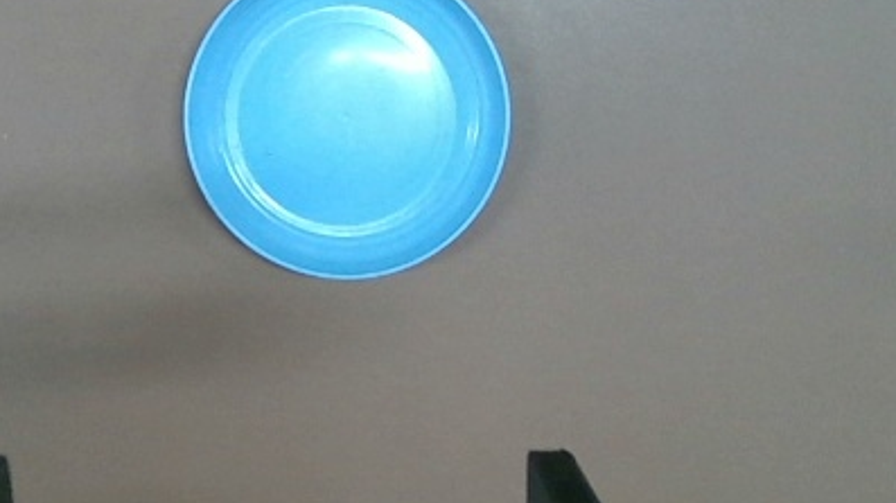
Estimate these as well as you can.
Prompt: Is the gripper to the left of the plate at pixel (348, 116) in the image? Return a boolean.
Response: True

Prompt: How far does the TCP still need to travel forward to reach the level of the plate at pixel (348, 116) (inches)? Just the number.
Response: 15.2

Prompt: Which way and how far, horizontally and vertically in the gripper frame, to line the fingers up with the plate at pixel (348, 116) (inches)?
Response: 1.1 right, 1.4 up

